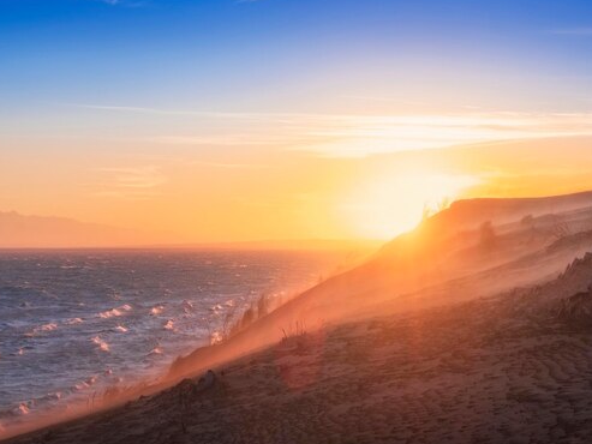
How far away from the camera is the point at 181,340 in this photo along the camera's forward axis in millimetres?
43221

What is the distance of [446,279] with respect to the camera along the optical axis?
29.9m

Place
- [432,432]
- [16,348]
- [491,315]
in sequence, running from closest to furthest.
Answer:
1. [432,432]
2. [491,315]
3. [16,348]

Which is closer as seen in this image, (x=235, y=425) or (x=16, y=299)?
(x=235, y=425)

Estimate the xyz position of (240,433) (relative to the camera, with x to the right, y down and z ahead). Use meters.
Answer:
(-1.07, 4.12, 13.07)

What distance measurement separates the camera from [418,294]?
25090 mm

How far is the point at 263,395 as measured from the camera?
15393 millimetres

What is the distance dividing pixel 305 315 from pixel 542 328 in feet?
53.6

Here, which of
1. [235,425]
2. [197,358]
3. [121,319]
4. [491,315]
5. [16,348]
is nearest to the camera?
[235,425]

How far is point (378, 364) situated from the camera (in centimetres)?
1573

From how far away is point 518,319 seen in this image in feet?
53.7

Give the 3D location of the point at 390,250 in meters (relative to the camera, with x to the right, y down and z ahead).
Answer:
(6.01, 1.79, 42.32)

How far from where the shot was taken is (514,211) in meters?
47.2

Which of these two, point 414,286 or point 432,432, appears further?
point 414,286

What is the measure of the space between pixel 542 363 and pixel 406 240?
102ft

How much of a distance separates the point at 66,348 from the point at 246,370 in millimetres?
26498

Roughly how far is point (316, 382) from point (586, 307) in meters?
6.33

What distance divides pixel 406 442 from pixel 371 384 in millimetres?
3742

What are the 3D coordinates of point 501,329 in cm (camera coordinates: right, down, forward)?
(492, 258, 1593)

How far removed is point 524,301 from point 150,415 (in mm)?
9912

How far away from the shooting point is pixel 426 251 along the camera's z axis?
38.2 meters

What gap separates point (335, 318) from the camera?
85.8 ft

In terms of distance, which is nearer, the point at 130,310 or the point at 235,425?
the point at 235,425
